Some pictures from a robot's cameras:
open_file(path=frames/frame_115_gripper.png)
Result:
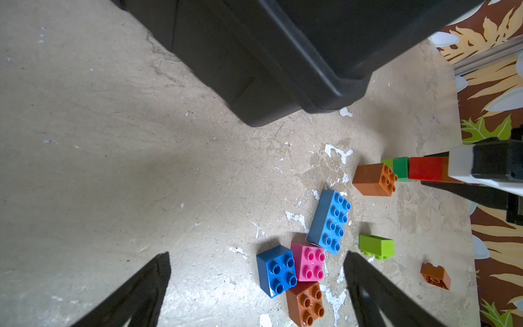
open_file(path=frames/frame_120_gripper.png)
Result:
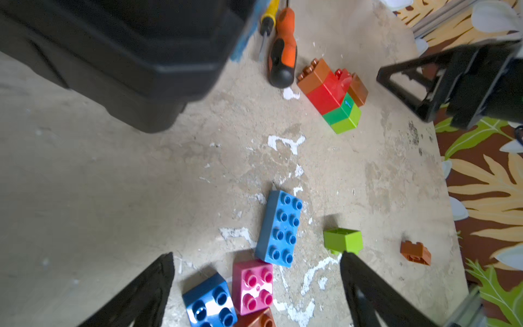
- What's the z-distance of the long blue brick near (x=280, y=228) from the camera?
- 179 mm
